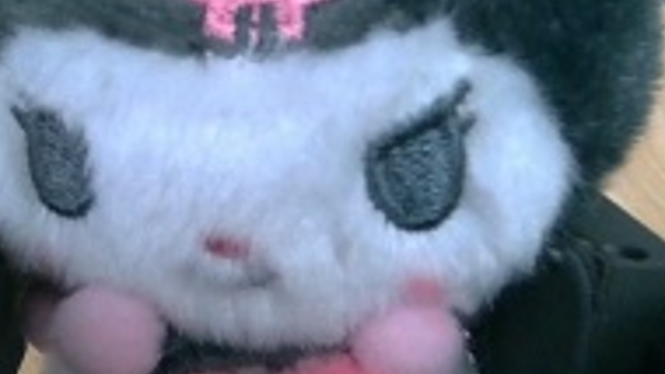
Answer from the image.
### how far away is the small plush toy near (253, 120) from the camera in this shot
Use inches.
approx. 2.6 in

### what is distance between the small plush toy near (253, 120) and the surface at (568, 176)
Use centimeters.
approx. 3.1 cm

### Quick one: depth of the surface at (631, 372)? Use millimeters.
approx. 80 mm

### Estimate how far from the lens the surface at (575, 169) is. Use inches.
approx. 3.1 in

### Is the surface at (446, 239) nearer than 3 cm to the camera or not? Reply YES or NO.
NO

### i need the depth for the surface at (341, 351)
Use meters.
approx. 0.078 m

